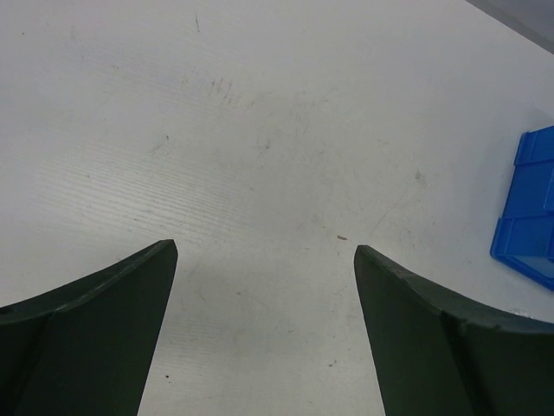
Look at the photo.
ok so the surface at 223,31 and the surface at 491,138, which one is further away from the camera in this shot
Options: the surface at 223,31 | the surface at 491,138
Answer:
the surface at 491,138
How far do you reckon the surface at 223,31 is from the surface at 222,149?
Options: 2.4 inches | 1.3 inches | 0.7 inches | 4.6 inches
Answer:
4.6 inches
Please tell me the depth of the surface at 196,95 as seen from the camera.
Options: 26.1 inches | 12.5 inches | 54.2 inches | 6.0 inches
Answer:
12.5 inches
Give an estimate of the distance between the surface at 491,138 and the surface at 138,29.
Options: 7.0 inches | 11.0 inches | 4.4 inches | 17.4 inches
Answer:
17.4 inches
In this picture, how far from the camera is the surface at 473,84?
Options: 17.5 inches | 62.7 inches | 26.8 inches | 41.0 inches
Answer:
17.5 inches
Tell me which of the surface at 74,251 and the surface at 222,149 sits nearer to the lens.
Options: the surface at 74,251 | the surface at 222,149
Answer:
the surface at 74,251
